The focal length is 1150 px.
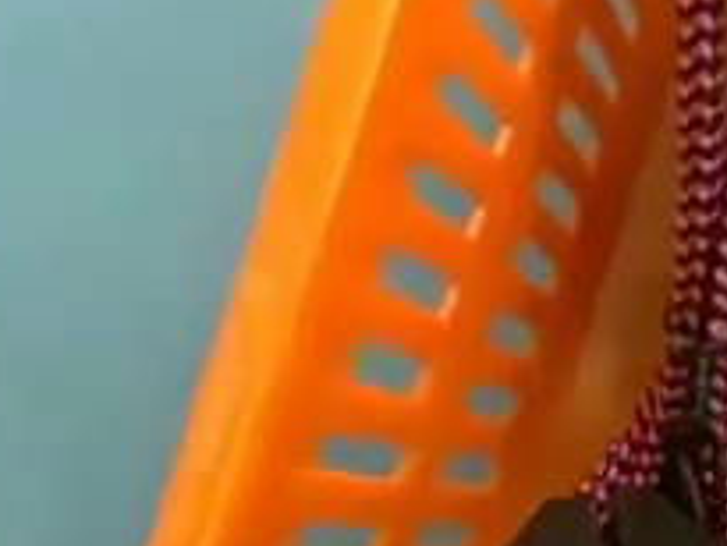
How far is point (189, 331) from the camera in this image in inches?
5.36

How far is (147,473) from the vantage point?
0.136 metres

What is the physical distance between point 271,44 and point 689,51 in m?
0.057

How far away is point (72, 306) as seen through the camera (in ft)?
0.462

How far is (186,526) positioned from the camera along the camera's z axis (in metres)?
0.081

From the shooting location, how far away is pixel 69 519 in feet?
0.449

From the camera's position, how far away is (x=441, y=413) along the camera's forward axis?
10.6 cm

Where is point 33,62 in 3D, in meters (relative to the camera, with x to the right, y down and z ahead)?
(-0.039, -0.025, 0.148)

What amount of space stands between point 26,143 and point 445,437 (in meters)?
0.068

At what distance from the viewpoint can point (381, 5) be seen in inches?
3.32

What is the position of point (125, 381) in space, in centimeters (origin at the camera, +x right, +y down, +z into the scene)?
(-2.7, 1.3, 13.7)

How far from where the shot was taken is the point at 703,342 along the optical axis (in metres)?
0.099

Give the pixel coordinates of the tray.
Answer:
(342, 342)
